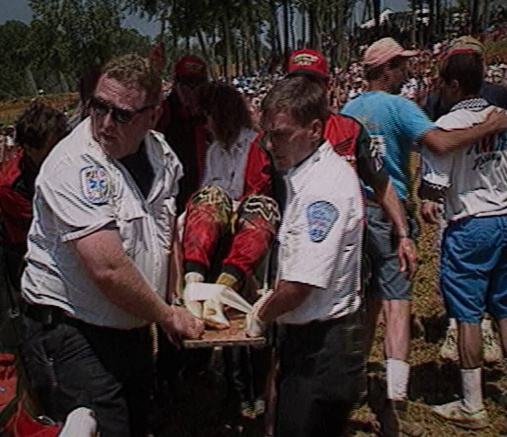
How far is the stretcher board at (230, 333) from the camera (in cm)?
272.1
